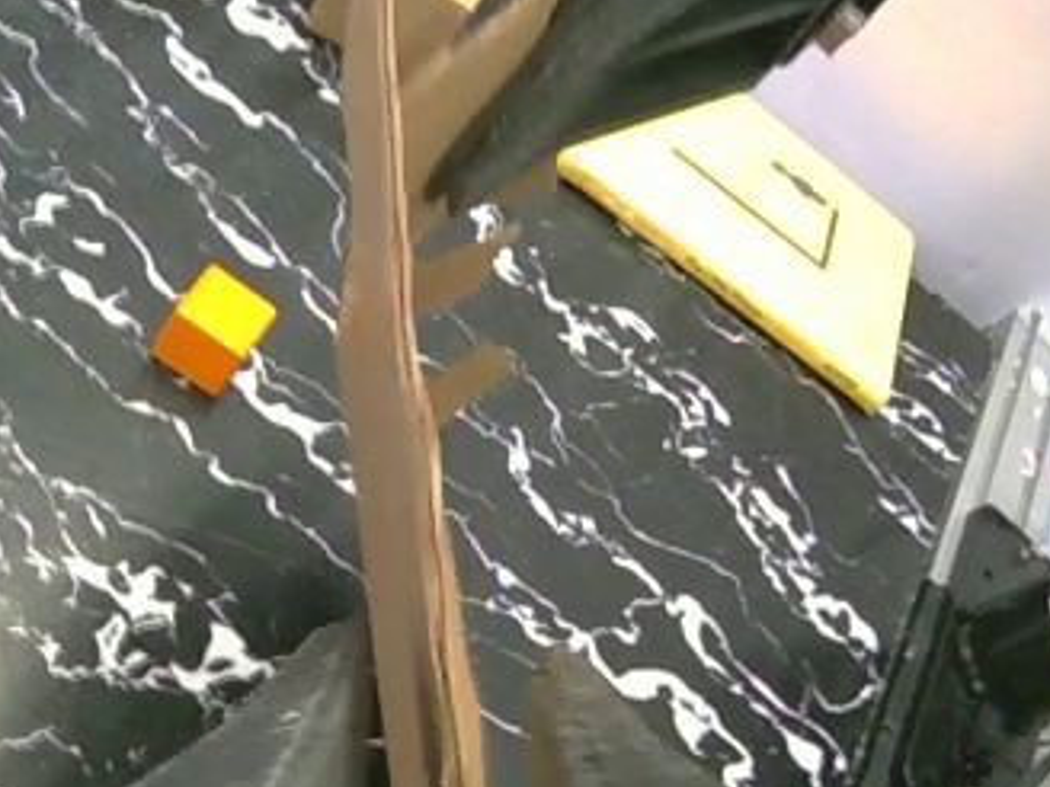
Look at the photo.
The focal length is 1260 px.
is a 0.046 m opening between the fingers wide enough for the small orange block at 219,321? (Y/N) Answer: Y
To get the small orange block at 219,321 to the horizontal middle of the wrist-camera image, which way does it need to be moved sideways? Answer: right
